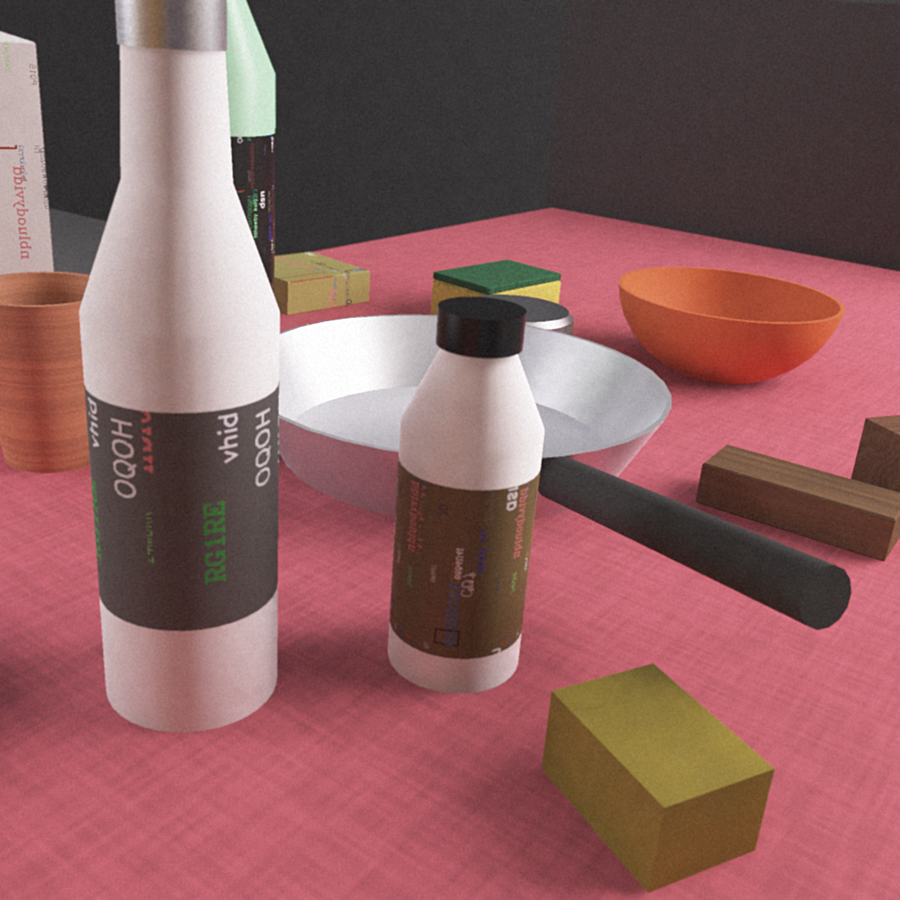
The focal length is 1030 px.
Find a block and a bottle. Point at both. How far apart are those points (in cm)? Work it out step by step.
Block: at (655, 774), depth ≈ 29.5 cm
Bottle: at (182, 393), depth ≈ 29.9 cm
Difference across the image ≈ 17.6 cm
Depth difference = 29.9 − 29.5 = 0.4 cm
Total distance = √(difference across the image² + depth difference²) = √(17.6² + 0.4²) = 17.6 cm
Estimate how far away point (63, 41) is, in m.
4.198
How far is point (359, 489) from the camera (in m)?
0.497
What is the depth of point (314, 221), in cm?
378.3
